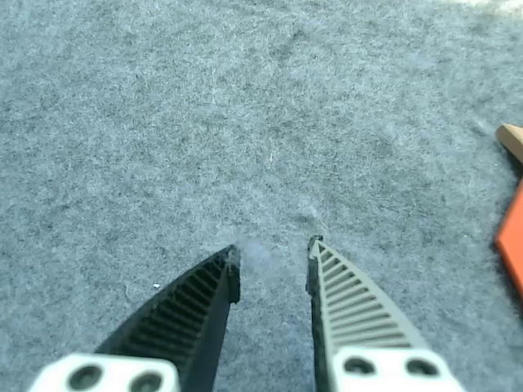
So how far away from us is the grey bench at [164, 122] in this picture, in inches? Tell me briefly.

The camera sees the grey bench at [164, 122] at a depth of 7.1 in.

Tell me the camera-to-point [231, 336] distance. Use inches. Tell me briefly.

The z-distance from the camera to point [231, 336] is 6.1 in.

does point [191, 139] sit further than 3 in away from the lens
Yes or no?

yes

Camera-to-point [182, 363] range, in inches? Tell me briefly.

The range from the camera to point [182, 363] is 3.1 in.

